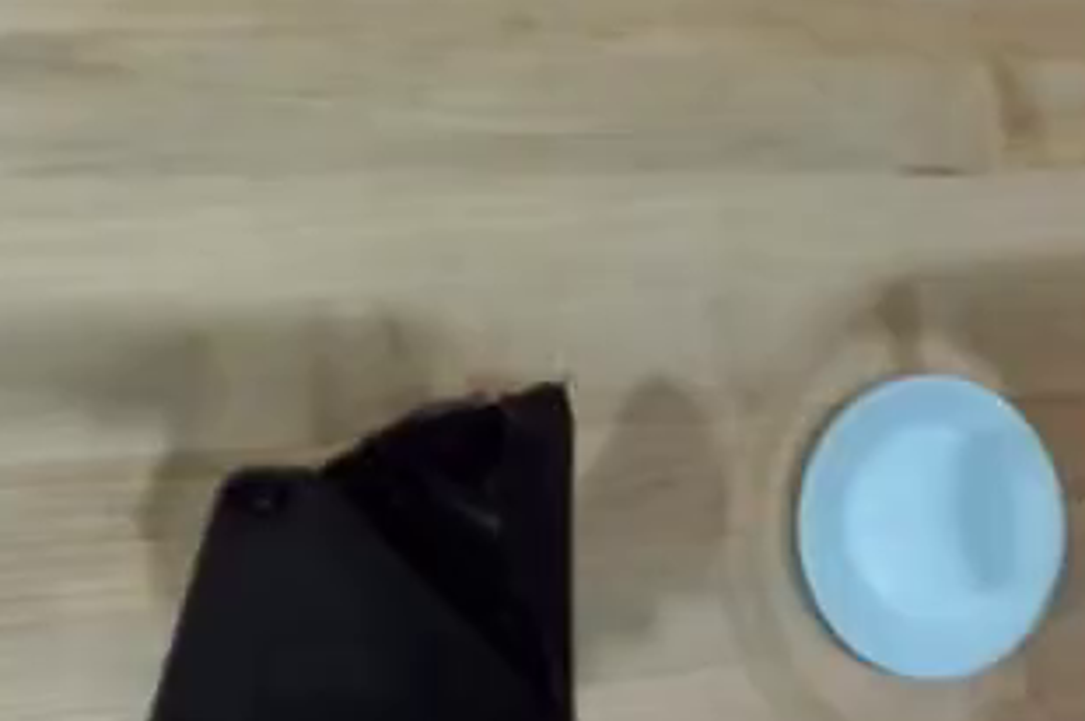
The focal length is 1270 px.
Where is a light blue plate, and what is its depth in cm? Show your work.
Pixel: (932, 519)
Edge pixels: (932, 376), (932, 677)
Size in pixels = 677 - 376 = 301 px
True size ~ 11.3 cm
Distance = focal length * true size / size in pixels = 1270 * 11.3 / 301 = 47.7 cm
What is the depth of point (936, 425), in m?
0.491
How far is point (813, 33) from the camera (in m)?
0.500
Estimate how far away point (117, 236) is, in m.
0.412
